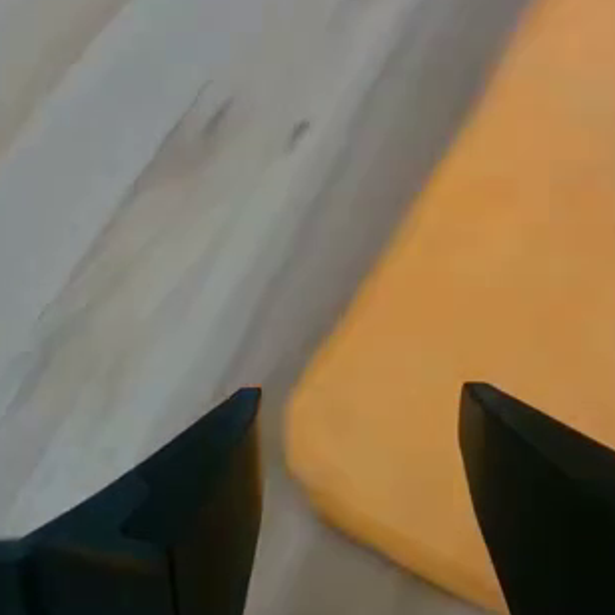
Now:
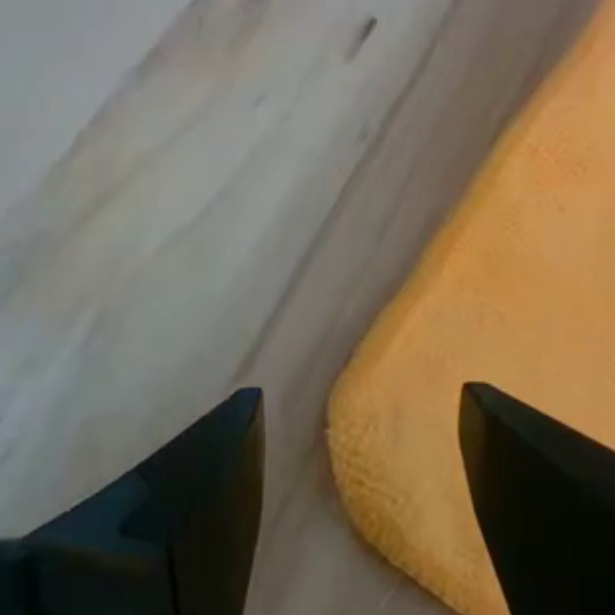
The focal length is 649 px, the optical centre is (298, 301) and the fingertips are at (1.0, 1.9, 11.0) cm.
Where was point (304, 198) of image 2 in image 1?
[259, 261]
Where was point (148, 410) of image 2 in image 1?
[146, 439]
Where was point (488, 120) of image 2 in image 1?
[412, 174]
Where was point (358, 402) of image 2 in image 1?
[310, 410]
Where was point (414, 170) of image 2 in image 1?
[349, 224]
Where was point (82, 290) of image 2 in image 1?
[95, 358]
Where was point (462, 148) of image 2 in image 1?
[390, 199]
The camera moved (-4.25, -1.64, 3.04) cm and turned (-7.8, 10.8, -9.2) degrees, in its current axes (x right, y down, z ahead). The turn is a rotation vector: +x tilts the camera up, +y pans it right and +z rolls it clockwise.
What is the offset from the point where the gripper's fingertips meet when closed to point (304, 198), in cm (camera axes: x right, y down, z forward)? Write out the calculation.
Same point in image 1: (259, 261)
Lens distortion: small
With the camera's turn undone = (259, 261) rotated by (7.8, -10.8, 9.2) degrees = (146, 152)
Parallax in x = 146 - 304 = -158 px
Pixels from centre = 146 - 298 = -152 px
Depth = (focal length × move right - pixels from centre × move ahead) / parallax = (649 × (-4.25) - (-152) × 3.04) / (-158) = (-2758.25 - (-462.08)) / (-158) = -2296.17 / (-158) = 14.5 cm
Right of the camera = (x - centre x) × depth / focal length = (304 - 298) × 14.5 / 649 = 0.1 cm
Down from the camera = (y - centre y) × depth / focal length = (198 - 301) × 14.5 / 649 = -2.3 cm
From the fingertips = (right, down, depth) - fingertips = (0.1, -2.3, 14.5) - (1.0, 1.9, 11.0) = (-0.9, -4.2, 3.5) cm
Between the fingers? no
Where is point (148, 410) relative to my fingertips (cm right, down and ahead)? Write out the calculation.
Same point in image 1: (146, 439)
Lens distortion: small
With the camera's turn undone = (146, 439) rotated by (7.8, -10.8, 9.2) degrees = (-1, 318)
Parallax in x = -1 - 148 = -149 px
Pixels from centre = -1 - 298 = -299 px
Depth = (focal length × move right - pixels from centre × move ahead) / parallax = (649 × (-4.25) - (-299) × 3.04) / (-149) = (-2758.25 - (-908.96)) / (-149) = -1849.29 / (-149) = 12.4 cm
Right of the camera = (x - centre x) × depth / focal length = (148 - 298) × 12.4 / 649 = -2.9 cm
Down from the camera = (y - centre y) × depth / focal length = (410 - 301) × 12.4 / 649 = 2.1 cm
From the fingertips = (right, down, depth) - fingertips = (-2.9, 2.1, 12.4) - (1.0, 1.9, 11.0) = (-3.9, 0.2, 1.4) cm
Between the fingers? maybe
